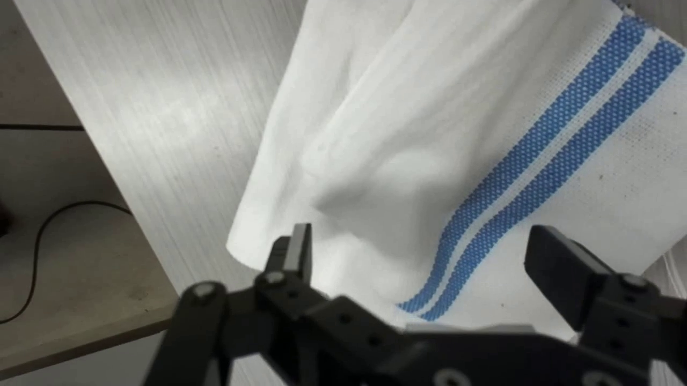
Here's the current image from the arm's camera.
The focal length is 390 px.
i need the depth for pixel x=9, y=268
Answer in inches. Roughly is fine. 49 inches.
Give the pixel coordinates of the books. I don't see the books anywhere in the frame.
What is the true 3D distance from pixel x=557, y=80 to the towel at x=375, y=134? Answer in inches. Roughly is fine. 3 inches.
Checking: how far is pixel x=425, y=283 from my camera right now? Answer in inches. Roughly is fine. 7 inches.
